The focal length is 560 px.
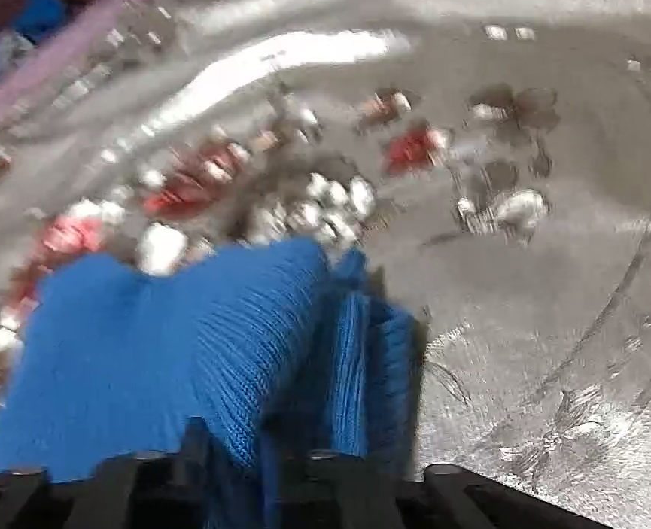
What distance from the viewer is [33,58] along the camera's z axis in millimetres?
953

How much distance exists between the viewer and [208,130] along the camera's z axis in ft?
1.240

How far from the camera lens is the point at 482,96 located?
28.1cm

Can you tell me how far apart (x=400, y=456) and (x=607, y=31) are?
0.255 meters

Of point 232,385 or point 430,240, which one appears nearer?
point 232,385

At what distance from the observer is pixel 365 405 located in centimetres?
16.0

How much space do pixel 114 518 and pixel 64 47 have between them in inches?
37.29

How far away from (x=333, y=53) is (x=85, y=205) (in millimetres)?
217

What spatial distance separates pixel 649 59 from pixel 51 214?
44.0 cm

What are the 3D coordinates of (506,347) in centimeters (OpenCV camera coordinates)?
(6.5, 2.8, 19.0)

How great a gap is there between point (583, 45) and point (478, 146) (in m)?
0.097

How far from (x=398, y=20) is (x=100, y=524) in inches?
14.49

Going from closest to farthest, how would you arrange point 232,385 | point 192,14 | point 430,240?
point 232,385 < point 430,240 < point 192,14

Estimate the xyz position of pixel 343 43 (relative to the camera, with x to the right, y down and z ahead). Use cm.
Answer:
(1.6, -15.3, 36.9)

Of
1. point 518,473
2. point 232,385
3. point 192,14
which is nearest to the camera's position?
point 232,385

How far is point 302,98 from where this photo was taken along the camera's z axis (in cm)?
35.2

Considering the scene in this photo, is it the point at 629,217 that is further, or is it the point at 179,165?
the point at 179,165

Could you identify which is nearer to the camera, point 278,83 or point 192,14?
point 278,83

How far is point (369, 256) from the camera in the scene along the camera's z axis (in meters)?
0.250

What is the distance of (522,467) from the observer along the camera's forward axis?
0.160m

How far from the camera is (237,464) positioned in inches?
4.66

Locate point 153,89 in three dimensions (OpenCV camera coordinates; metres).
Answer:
(-0.145, -0.154, 0.456)

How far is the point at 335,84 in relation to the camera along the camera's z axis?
1.135ft
